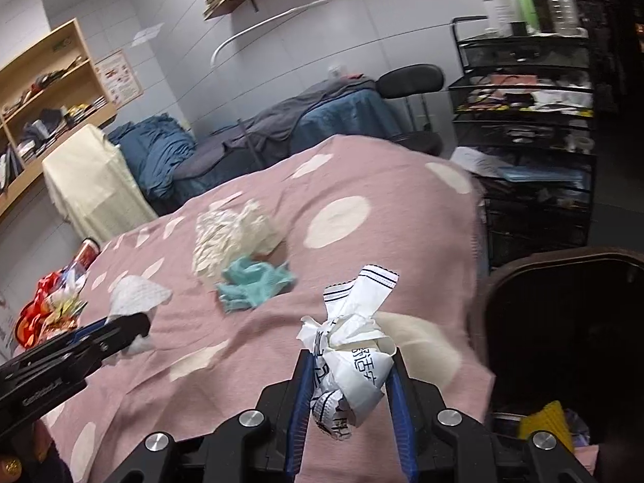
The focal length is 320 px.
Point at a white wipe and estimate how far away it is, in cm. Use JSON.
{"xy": [353, 353], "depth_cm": 10.6}
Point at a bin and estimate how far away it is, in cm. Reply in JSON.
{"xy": [585, 328], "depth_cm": 28.0}
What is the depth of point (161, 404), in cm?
19.7
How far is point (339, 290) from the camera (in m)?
0.156
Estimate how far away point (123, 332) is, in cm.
15.1
